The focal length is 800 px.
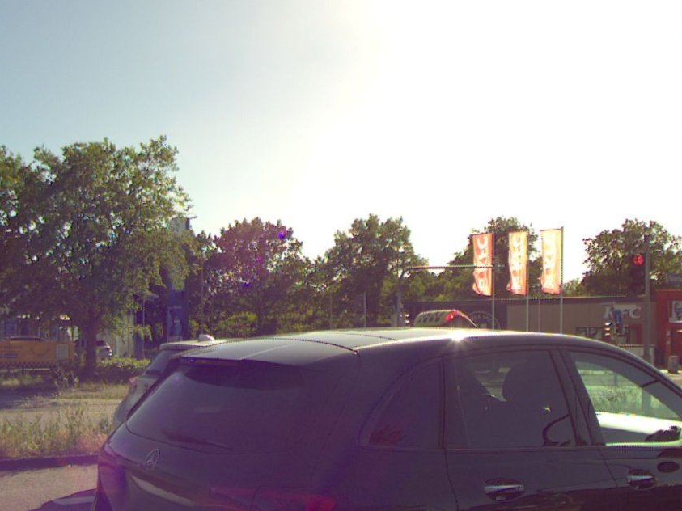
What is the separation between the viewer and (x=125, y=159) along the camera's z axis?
27.6 meters

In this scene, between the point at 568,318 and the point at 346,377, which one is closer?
the point at 346,377

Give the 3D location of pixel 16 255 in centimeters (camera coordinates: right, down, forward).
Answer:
(-1005, -7, 2355)

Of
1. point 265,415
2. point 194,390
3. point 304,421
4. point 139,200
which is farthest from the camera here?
point 139,200

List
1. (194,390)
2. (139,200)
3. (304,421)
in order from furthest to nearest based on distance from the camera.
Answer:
(139,200)
(304,421)
(194,390)

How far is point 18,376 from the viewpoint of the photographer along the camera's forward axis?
2438 centimetres

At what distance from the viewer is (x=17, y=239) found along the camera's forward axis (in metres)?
23.9

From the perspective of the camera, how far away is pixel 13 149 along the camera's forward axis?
25684 millimetres

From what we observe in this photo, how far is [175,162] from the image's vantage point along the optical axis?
92.2ft

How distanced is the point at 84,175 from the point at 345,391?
26.8 m

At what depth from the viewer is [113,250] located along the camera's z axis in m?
26.4

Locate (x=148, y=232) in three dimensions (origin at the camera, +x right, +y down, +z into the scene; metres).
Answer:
(-6.97, -0.85, 28.28)

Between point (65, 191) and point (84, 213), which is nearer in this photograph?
point (65, 191)

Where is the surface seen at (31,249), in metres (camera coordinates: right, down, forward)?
(-11.02, -0.27, 27.27)

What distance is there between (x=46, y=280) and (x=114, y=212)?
3317 millimetres

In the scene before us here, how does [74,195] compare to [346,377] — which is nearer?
[346,377]

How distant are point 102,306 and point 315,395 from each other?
1017 inches

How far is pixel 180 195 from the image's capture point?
28505 mm

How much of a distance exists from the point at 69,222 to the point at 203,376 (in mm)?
24874

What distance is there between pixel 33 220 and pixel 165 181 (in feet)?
15.5

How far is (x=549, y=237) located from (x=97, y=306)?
34.8 m

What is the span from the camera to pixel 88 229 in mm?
26637

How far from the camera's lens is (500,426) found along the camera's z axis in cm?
331
